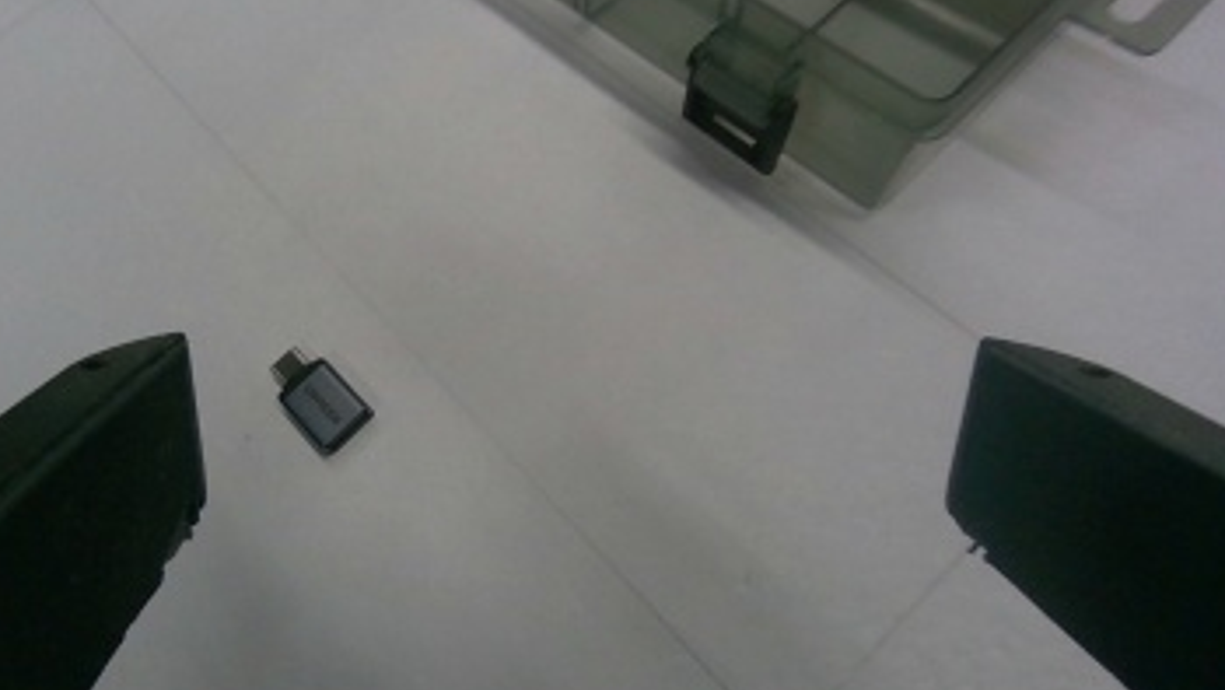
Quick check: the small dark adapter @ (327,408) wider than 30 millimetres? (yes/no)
No.
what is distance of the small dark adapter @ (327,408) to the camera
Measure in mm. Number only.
176
